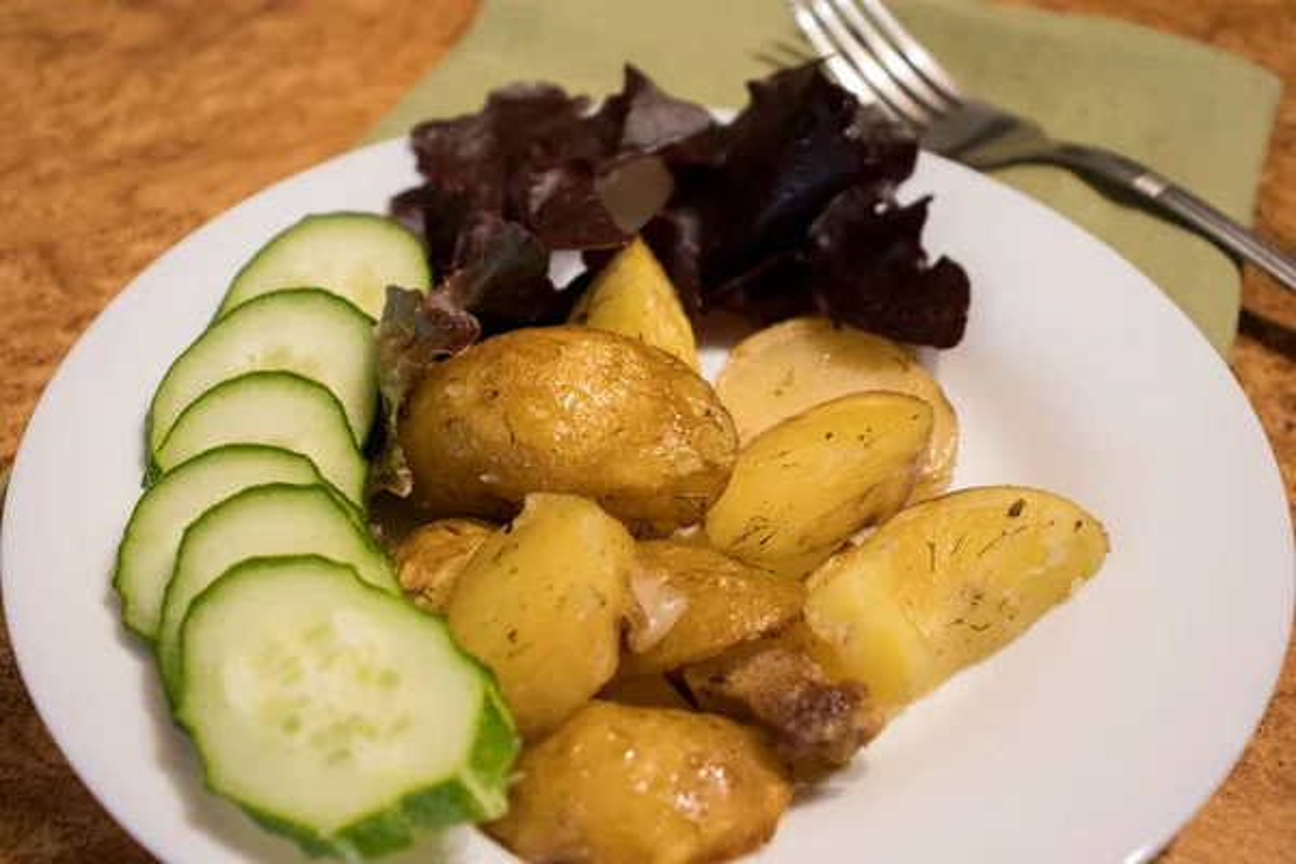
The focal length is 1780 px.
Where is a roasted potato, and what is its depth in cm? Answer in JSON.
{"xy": [569, 430], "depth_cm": 37.2}
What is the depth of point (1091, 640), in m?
0.37
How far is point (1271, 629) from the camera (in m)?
0.36
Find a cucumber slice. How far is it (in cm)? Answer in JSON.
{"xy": [260, 538], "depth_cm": 33.8}
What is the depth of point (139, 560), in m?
0.35
